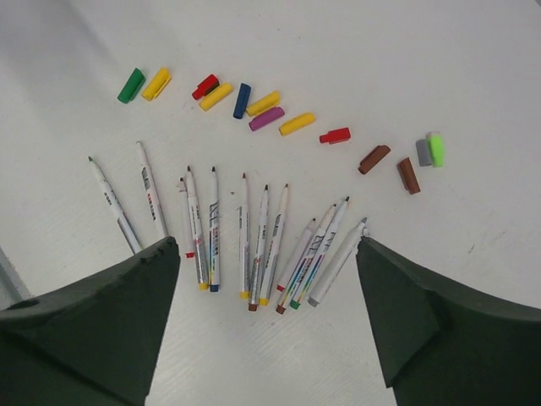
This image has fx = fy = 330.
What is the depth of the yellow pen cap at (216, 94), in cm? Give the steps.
True size ≈ 4.2 cm
Endpoints: (201, 107), (230, 84)
Size in the image = √((230 - 201)² + (107 - 84)²) = 37 px
Distance = focal length × true size / size in the image = 330 × 4.2 / 37 = 37.5 cm
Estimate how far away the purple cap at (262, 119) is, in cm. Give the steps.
True size ≈ 4.1 cm
Endpoints: (250, 126), (282, 109)
Size in the image = √((282 - 250)² + (126 - 109)²) = 36 px
Distance = focal length × true size / size in the image = 330 × 4.1 / 36 = 37.6 cm
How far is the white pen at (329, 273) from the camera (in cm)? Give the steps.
True size ≈ 10.8 cm
Endpoints: (309, 303), (366, 221)
Size in the image = √((366 - 309)² + (303 - 221)²) = 100 px
Distance = focal length × true size / size in the image = 330 × 10.8 / 100 = 35.6 cm
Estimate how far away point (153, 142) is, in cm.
37.1
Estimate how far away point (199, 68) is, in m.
0.39
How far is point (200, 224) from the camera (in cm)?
35.5
